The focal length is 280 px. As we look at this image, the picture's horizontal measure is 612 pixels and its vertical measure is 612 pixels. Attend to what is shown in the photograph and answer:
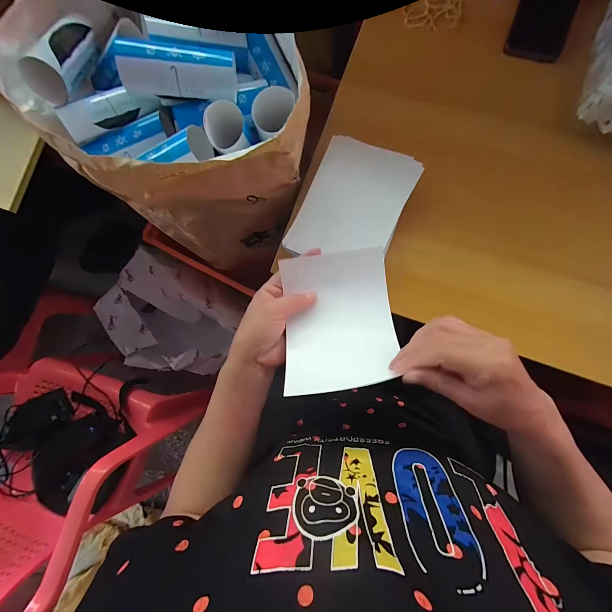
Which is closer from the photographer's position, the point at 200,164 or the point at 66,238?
the point at 200,164

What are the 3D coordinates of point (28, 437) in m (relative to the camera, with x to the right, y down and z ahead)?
(-0.688, 0.328, 0.699)

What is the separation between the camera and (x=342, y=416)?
358 mm

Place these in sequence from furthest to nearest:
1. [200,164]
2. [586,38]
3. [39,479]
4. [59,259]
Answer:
[59,259]
[39,479]
[586,38]
[200,164]

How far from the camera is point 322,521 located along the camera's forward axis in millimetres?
198

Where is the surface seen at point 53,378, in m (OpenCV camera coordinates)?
(-0.656, 0.189, 0.730)

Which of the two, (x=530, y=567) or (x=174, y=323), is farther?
(x=174, y=323)

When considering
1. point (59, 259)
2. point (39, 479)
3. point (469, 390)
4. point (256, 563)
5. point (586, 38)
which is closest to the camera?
point (256, 563)

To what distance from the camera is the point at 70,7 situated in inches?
14.02

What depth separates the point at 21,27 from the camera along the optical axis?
0.356 m

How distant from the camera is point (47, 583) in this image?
0.461 meters

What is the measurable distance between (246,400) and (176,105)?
35.5 cm

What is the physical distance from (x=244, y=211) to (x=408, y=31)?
1.265ft

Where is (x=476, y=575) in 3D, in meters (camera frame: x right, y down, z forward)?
(0.101, 0.161, 0.168)

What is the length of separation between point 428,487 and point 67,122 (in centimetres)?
54.8

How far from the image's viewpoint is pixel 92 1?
14.46 inches

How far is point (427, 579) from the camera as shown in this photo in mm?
164

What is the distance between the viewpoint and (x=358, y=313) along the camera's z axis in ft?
1.058

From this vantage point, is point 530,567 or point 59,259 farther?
point 59,259

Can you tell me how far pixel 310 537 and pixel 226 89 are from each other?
0.431m

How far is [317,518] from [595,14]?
69.9 cm

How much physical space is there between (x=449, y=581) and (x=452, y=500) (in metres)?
0.062

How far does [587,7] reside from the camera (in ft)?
1.294
